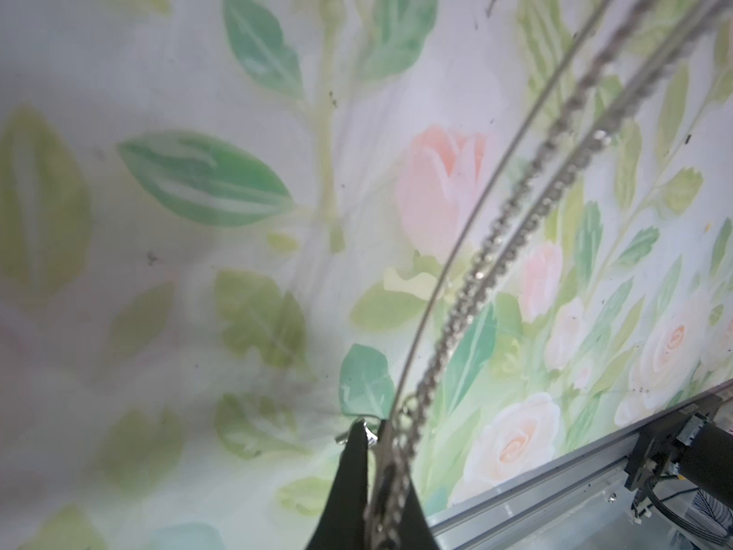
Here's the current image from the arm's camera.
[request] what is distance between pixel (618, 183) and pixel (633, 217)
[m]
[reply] 0.031 meters
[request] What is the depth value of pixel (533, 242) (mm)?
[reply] 139 millimeters
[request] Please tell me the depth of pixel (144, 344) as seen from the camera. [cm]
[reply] 8.2 centimeters
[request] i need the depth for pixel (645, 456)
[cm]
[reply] 29.7 centimeters
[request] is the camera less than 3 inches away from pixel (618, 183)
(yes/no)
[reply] No
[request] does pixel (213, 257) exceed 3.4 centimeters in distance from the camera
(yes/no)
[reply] Yes
